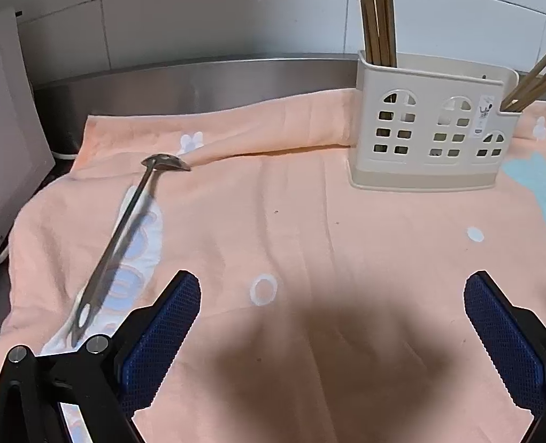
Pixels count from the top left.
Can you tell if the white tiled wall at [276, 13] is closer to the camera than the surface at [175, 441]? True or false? false
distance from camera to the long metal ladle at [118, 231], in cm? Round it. 30 cm
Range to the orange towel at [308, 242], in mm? 300 mm
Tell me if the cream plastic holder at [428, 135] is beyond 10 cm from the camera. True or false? true
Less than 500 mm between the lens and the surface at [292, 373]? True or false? true
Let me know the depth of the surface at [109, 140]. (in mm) 414 mm
